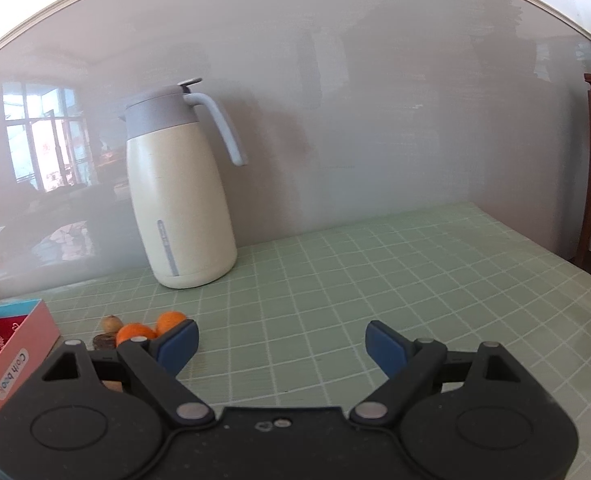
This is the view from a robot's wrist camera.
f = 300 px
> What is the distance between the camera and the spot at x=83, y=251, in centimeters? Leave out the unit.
46
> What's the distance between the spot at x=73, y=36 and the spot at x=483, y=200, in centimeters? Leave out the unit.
86
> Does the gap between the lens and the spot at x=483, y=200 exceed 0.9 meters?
No.
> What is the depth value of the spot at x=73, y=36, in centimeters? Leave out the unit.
33
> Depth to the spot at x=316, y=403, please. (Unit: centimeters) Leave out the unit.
20
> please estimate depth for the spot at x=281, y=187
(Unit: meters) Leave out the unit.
0.49
